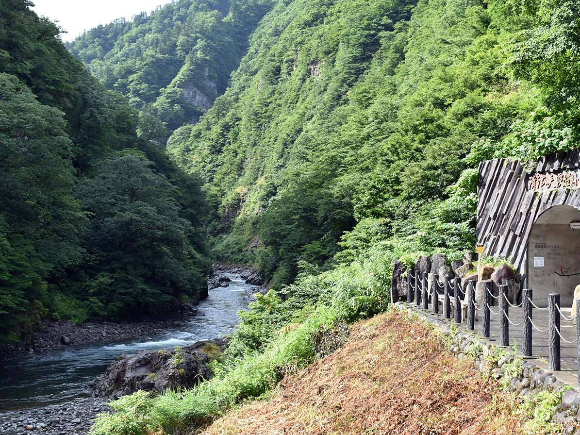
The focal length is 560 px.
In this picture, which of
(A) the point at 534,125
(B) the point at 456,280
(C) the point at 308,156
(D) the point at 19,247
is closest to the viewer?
(B) the point at 456,280

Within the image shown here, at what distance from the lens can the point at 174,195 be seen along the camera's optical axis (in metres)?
51.0

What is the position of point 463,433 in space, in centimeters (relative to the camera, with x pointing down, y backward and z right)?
(243, -629, 195)

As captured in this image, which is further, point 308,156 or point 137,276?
point 308,156

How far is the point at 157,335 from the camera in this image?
29.4m

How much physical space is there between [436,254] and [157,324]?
23.3 m

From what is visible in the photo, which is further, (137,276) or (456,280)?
(137,276)

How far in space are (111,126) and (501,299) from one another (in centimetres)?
4494

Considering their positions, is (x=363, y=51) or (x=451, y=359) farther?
(x=363, y=51)

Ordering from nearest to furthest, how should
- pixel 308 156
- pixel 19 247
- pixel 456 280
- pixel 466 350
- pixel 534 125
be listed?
pixel 466 350, pixel 456 280, pixel 534 125, pixel 19 247, pixel 308 156

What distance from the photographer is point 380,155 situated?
31.4 metres

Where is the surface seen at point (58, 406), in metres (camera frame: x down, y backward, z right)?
(5.52, -16.59, -6.78)

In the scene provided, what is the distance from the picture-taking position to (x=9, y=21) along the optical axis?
37556 millimetres

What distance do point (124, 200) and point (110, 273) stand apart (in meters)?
5.13

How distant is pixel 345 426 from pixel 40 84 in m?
36.7

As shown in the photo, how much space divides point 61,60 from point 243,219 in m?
35.1

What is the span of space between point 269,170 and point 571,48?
6620cm

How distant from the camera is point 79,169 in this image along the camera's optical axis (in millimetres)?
42167

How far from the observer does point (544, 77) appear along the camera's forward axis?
13.4m

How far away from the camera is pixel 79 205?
1287 inches

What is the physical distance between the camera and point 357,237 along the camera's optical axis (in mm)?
23542

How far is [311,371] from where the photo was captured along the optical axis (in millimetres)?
10810

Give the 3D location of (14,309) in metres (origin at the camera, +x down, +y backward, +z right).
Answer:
(3.82, -23.51, -11.40)
